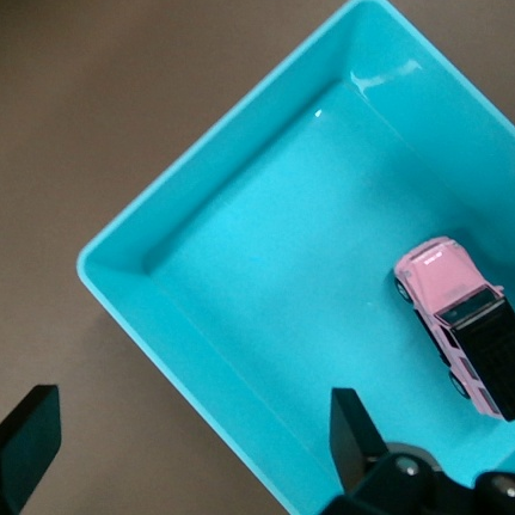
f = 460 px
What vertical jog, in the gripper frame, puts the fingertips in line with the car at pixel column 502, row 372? down by 4.7 centimeters
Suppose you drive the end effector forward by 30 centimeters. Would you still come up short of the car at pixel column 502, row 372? no
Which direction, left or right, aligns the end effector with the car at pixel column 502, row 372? right
